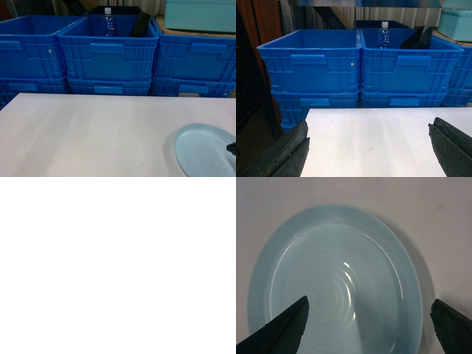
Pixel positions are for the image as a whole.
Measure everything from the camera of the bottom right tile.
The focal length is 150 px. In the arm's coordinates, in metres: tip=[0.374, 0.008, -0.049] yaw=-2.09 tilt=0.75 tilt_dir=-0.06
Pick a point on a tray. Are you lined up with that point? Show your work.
Tray: at (335, 284)
Spot straight below the gripper: (379, 299)
Offset right in the image ≈ -0.043 m
Offset up in the image ≈ 0.013 m
Image right, in the arm's axes = (cos(yaw), sin(yaw)) = (cos(-2.09), sin(-2.09)) = (-0.496, -0.868)
Image up, in the arm's axes = (-sin(yaw), cos(yaw)) = (0.868, -0.496)
Move = offset right × image right + offset up × image up = -0.043 × (-0.496, -0.868) + 0.013 × (0.868, -0.496) = (0.033, 0.031) m
Goal = tip + move = (0.374, 0.008) + (0.033, 0.031) = (0.407, 0.039) m
Length of the move = √(0.033² + 0.031²) = 0.045 m
Lined up (within 0.02 m)? 0.045 ≥ 0.02, so no
